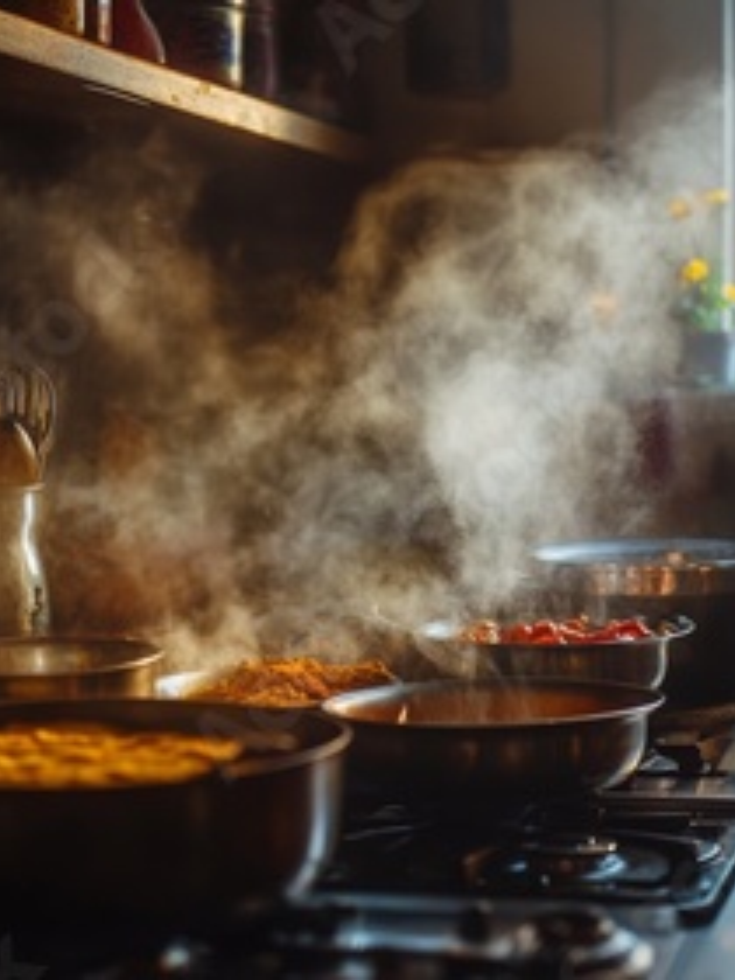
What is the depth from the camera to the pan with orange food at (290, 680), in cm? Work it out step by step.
Edges: (161, 682), (394, 680)
True size parallel to the image plane ≈ 23.6 cm
Apparent size = √((394 − 161)² + (682 − 680)²) = 233 px
Focal length ≈ 1990 px
Distance = focal length × true size ÷ apparent size = 1990 × 23.6 ÷ 233 = 201.6 cm
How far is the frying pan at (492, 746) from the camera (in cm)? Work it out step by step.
Edges: (321, 707), (660, 707)
True size parallel to the image plane ≈ 28.6 cm
Apparent size = 660 − 321 = 339 px
Distance = focal length × true size ÷ apparent size = 1990 × 28.6 ÷ 339 = 167.9 cm
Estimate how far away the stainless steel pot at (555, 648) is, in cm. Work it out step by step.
Edges: (416, 635), (690, 634)
True size parallel to the image plane ≈ 29.0 cm
Apparent size = √((690 − 416)² + (635 − 634)²) = 274 px
Distance = focal length × true size ÷ apparent size = 1990 × 29.0 ÷ 274 = 210.6 cm
